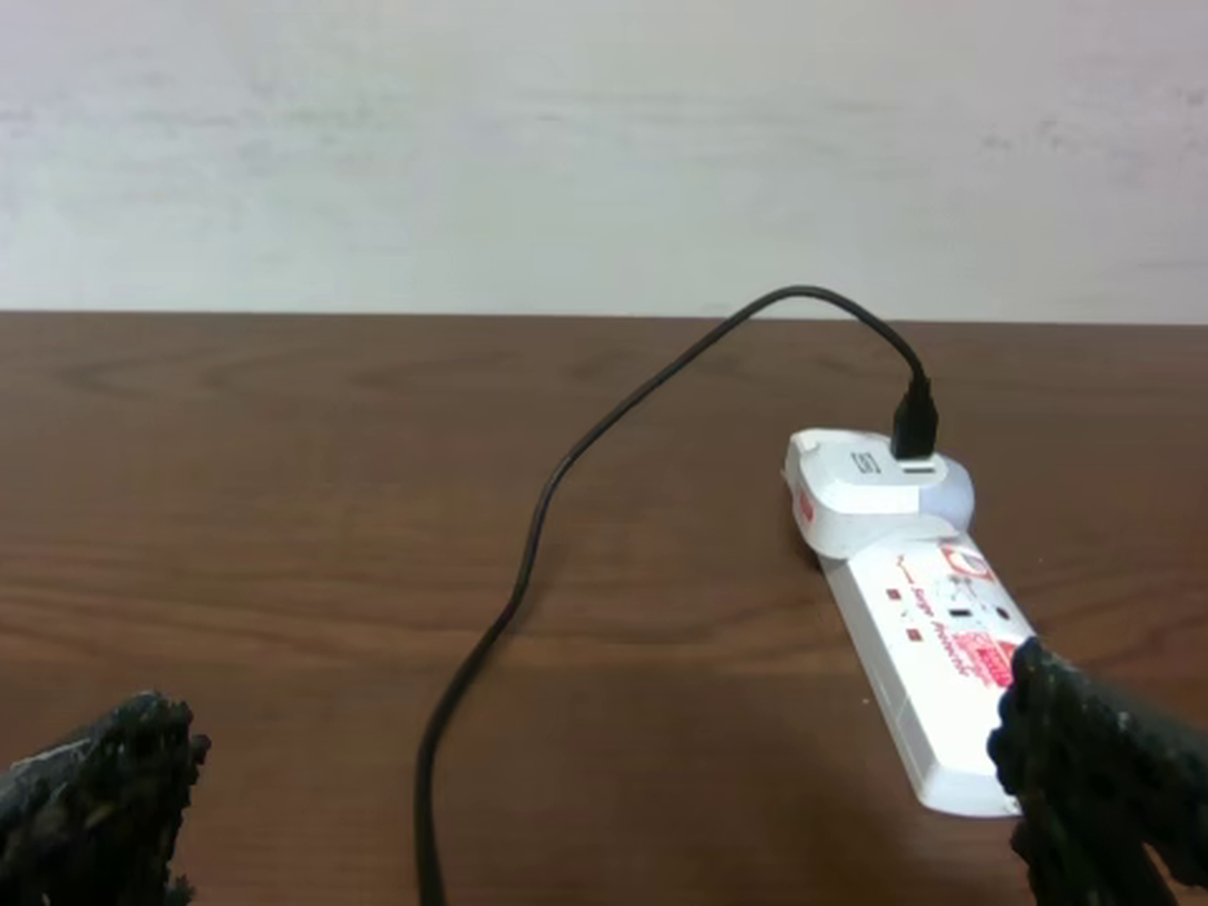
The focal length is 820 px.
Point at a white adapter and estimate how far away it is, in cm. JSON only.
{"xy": [939, 630], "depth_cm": 30.7}
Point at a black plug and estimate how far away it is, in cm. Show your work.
Position in the image: (917, 411)
Opposite edges: (911, 458), (921, 378)
Apparent size = √((921 - 911)² + (458 - 378)²) = 81 px
Real size ≈ 3.4 cm
Distance = focal length · real size / apparent size = 820 · 3.4 / 81 = 34.4 cm
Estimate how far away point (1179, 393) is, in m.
0.530
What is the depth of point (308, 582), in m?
0.366
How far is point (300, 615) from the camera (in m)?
0.349
